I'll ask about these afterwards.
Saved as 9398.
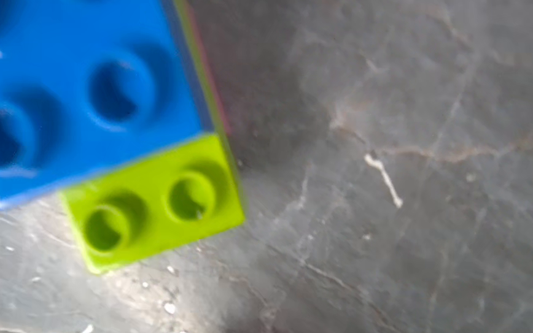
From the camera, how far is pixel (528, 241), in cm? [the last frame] About 10.8 centimetres
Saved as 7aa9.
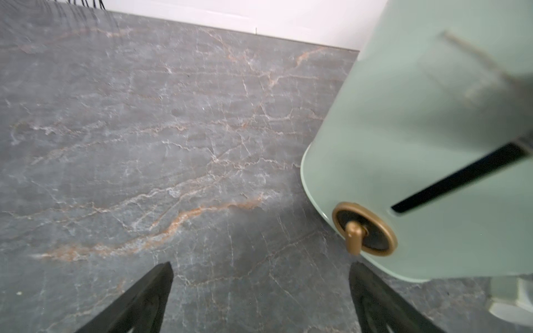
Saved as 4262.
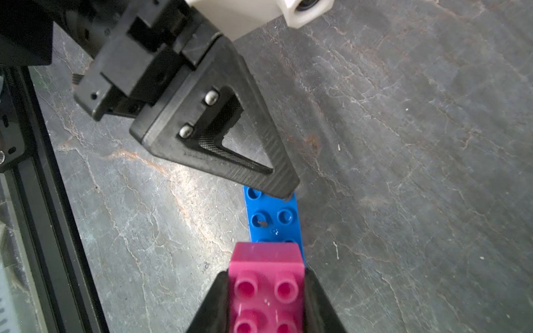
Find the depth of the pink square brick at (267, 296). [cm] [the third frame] About 8.6 centimetres
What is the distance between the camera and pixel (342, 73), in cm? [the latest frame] About 20.9 centimetres
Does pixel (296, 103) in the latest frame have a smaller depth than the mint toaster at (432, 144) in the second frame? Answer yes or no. No
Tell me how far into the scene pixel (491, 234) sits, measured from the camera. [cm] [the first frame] About 10.9 centimetres
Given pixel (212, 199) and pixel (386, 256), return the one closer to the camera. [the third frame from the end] Pixel (212, 199)
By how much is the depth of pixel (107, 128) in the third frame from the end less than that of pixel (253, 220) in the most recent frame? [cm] 9.2 centimetres
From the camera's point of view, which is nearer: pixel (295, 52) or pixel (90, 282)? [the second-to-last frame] Pixel (90, 282)
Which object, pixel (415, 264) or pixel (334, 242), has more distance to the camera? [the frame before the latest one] Pixel (334, 242)
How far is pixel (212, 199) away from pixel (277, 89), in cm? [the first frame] About 4.9 centimetres
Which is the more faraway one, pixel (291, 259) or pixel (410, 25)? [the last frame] Pixel (410, 25)
